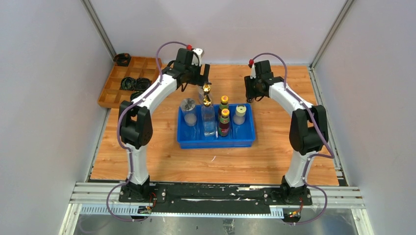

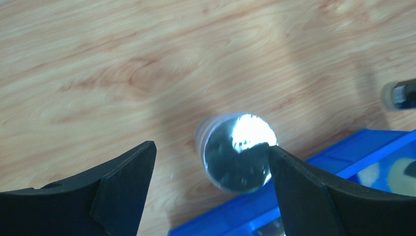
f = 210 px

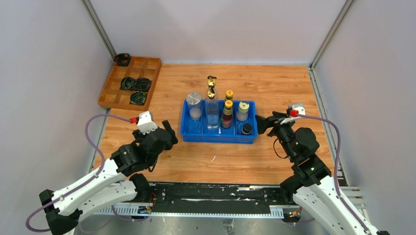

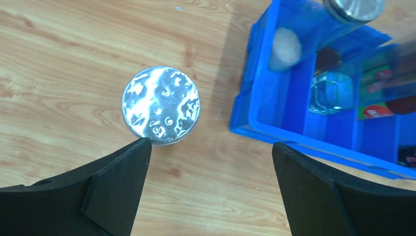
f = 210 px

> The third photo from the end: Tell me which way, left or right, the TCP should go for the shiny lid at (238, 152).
right
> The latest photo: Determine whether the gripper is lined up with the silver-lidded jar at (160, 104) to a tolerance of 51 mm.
Yes
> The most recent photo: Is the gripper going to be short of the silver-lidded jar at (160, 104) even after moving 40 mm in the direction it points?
No
